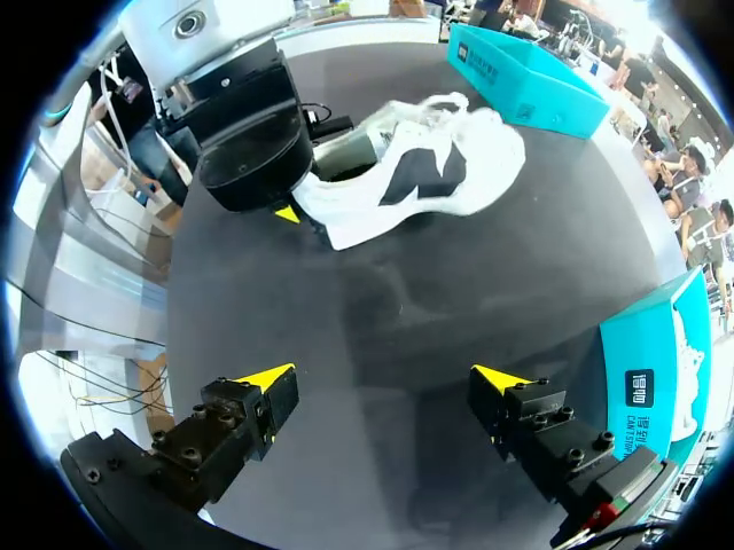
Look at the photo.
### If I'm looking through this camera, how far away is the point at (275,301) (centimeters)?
26.8

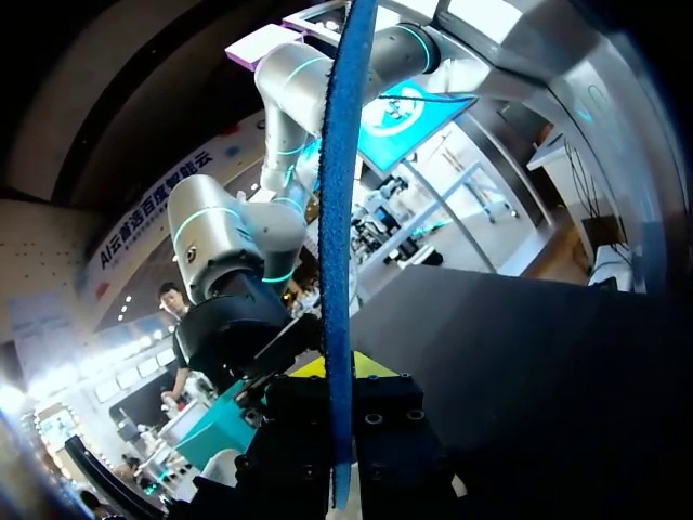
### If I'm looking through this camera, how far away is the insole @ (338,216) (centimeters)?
5.3

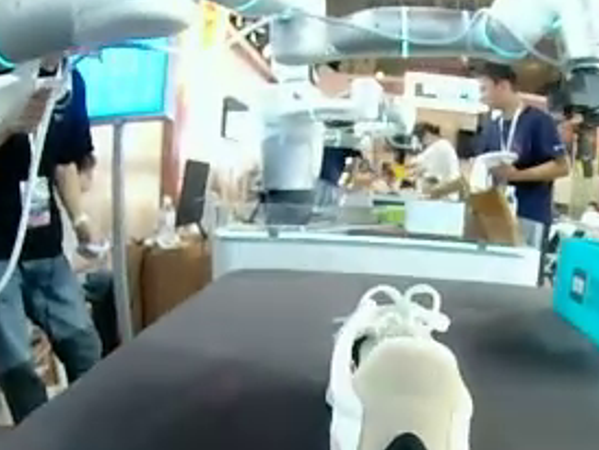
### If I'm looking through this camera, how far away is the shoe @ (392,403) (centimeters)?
19.0

